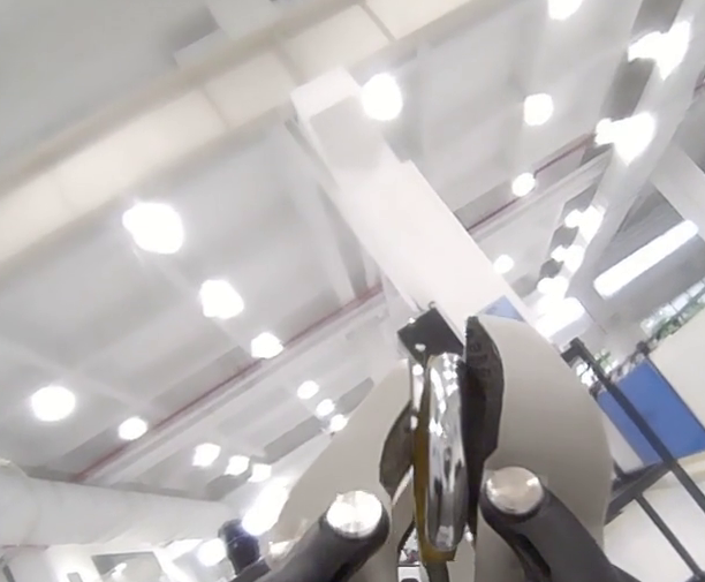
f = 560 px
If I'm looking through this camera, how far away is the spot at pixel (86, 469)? 7.14 meters
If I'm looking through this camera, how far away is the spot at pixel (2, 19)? 3.75 meters
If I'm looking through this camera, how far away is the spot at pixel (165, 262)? 5.37 meters
